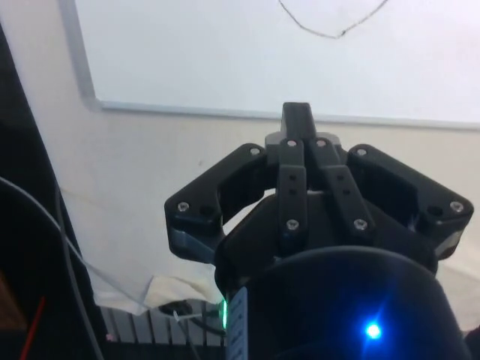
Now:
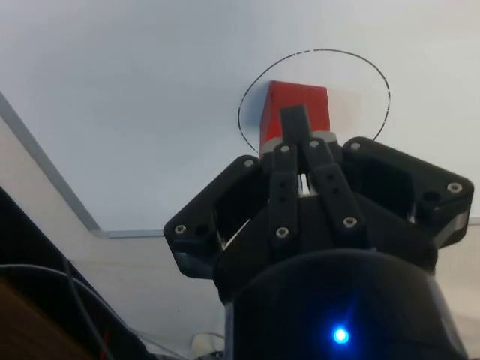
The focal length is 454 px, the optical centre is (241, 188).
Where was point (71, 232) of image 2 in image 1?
[62, 100]
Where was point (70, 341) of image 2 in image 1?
[8, 289]
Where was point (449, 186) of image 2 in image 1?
moved
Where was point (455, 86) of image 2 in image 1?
out of view
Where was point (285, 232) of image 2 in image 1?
moved
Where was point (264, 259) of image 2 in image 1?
moved
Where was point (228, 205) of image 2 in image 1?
moved
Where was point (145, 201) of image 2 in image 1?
[153, 60]
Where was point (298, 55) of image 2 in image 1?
out of view
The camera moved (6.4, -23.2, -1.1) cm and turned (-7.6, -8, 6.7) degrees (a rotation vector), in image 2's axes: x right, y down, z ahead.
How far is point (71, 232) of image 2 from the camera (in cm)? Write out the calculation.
Same point in image 1: (62, 100)
Lens distortion: small
Without the rotation = (62, 100) rotated by (7.6, 8, -6.7) degrees = (115, 59)
Shift in y = 59 - 232 = -173 px
Pixels from centre = 59 - 188 = -129 px
Depth = (focal length * move down - pixels from centre * move ahead) / shift = (454 * (-23.2) - (-129) * (-1.1)) / (-173) = (-10532.8 - 141.9) / (-173) = -10674.7 / (-173) = 61.7 cm
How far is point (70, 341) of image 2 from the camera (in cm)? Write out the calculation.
Same point in image 1: (8, 289)
Lens distortion: small
Without the rotation = (8, 289) rotated by (7.6, 8, -6.7) degrees = (96, 244)
Shift in y = 244 - 341 = -97 px
Pixels from centre = 244 - 188 = 56 px
Depth = (focal length * move down - pixels from centre * move ahead) / shift = (454 * (-23.2) - 56 * (-1.1)) / (-97) = (-10532.8 - (-61.6)) / (-97) = -10471.2 / (-97) = 108.0 cm
